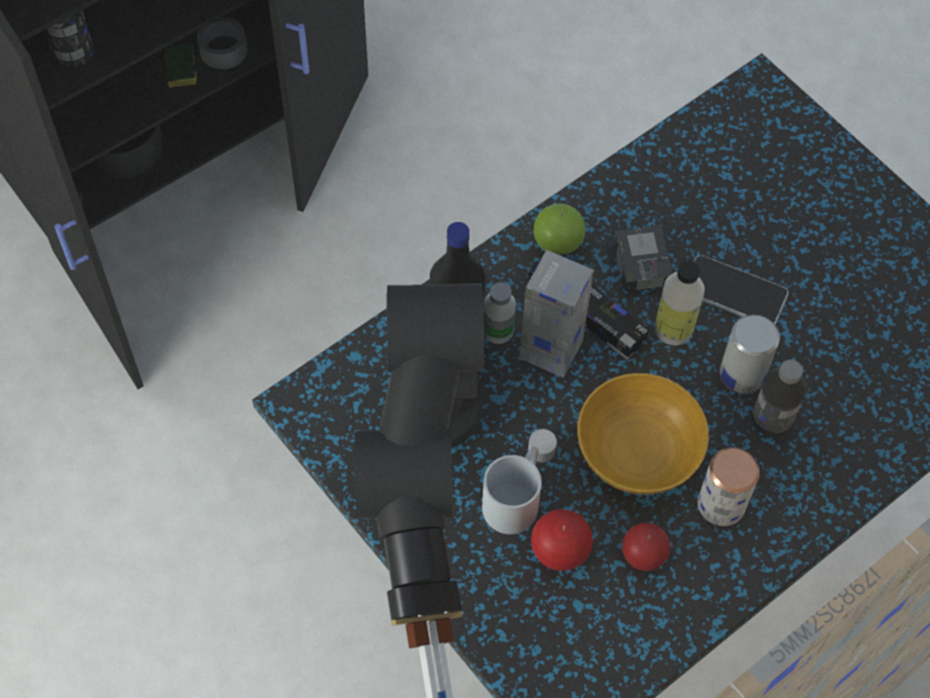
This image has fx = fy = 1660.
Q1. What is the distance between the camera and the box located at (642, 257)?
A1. About 246 centimetres

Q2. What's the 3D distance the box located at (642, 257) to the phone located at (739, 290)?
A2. About 15 centimetres

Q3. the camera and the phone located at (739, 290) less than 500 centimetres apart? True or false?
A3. True

